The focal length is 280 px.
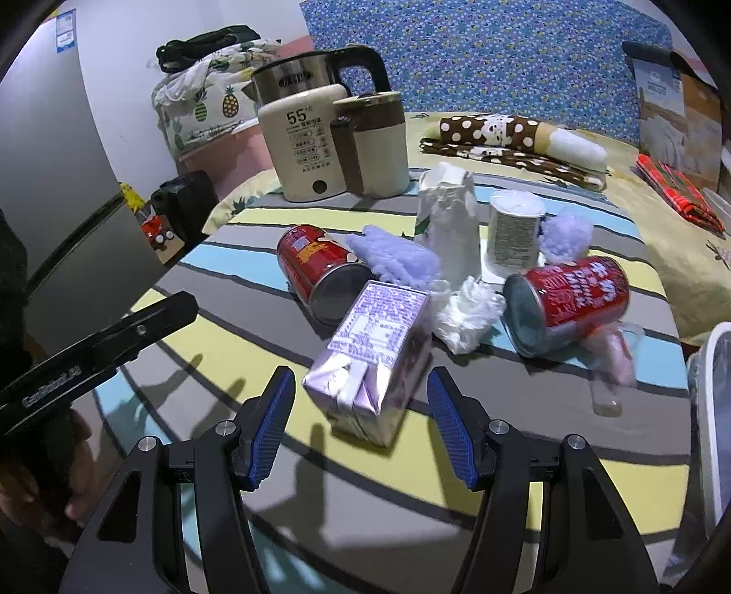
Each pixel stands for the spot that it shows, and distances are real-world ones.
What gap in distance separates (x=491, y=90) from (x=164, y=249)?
1597 mm

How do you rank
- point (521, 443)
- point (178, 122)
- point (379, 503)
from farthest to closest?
point (178, 122), point (379, 503), point (521, 443)

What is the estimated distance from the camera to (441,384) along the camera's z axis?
102 mm

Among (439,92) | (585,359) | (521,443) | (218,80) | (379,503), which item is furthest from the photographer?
(439,92)

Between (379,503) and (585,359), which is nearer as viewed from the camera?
(379,503)

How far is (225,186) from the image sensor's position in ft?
3.472

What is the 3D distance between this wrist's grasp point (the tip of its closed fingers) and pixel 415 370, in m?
0.033

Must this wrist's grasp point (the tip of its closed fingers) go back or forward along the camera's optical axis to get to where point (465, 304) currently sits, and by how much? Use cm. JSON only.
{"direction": "forward", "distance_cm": 2.7}

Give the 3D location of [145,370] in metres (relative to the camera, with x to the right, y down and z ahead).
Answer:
(-0.202, 0.064, 0.207)

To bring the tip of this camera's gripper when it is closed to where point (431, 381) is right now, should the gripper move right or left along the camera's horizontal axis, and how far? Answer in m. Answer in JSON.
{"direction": "right", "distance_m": 0.030}

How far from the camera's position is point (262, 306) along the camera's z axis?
0.237 metres

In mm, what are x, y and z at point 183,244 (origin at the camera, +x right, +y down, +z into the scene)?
(-738, -248, 1016)

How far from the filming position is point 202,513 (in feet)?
0.141

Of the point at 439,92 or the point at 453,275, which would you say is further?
the point at 439,92

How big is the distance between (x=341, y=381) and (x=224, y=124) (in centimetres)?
113.7

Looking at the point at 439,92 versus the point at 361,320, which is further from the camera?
the point at 439,92

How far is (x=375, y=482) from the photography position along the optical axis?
122 millimetres

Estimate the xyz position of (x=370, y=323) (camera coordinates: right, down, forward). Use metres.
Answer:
(0.006, 0.009, 0.129)

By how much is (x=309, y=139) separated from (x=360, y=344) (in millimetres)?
315

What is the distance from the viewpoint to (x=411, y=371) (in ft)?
0.445

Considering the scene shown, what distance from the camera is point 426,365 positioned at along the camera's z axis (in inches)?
6.57

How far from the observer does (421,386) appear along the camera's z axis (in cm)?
15.7

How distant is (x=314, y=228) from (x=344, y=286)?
6.9 cm

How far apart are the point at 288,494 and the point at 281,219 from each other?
1.087 feet

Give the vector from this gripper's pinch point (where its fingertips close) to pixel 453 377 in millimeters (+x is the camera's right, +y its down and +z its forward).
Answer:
(56, 8, 27)

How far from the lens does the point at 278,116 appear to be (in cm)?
30.0

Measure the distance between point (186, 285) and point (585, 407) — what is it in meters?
0.393
